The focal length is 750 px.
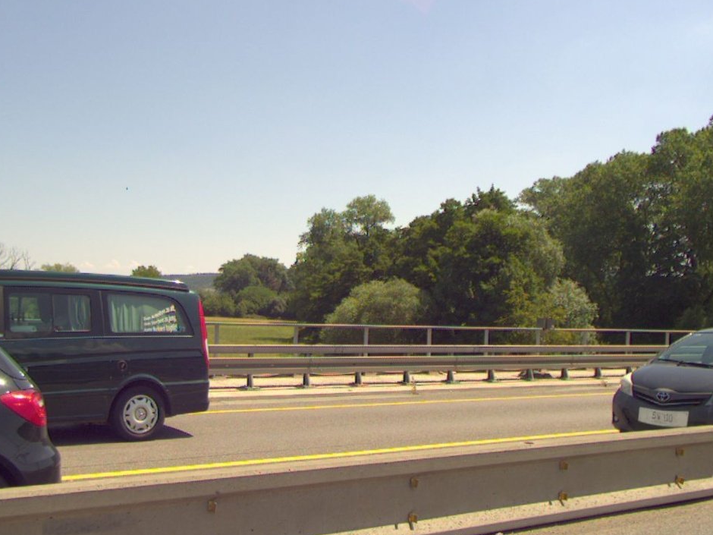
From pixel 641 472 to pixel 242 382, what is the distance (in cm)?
880

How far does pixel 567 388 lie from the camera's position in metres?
16.6

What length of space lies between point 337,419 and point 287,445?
205 cm

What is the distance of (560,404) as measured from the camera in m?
13.6

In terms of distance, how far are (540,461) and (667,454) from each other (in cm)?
162

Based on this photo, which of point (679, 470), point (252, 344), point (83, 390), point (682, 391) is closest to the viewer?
point (83, 390)

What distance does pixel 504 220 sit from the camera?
7875 centimetres

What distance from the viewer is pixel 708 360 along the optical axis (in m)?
10.2

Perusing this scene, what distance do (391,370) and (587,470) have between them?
11.4m

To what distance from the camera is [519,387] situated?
16407mm

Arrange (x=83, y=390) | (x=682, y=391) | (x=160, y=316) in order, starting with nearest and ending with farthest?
(x=83, y=390) → (x=160, y=316) → (x=682, y=391)

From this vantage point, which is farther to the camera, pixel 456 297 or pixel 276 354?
pixel 456 297

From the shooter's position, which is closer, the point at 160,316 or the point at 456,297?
the point at 160,316

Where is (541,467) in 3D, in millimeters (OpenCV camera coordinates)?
(1370, 1450, 5829)

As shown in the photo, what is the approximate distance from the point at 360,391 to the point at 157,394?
247 inches

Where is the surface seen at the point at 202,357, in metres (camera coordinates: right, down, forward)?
(-1.90, 1.06, 9.03)

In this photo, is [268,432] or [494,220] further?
[494,220]

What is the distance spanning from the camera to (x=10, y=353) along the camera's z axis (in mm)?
4263

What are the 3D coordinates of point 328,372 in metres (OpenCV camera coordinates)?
(-0.65, 2.25, 16.66)

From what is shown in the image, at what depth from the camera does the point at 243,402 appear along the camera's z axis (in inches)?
485

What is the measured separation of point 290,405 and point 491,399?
13.3 ft

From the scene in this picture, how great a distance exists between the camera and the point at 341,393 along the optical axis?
14.1m

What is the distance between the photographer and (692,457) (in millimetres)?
7076
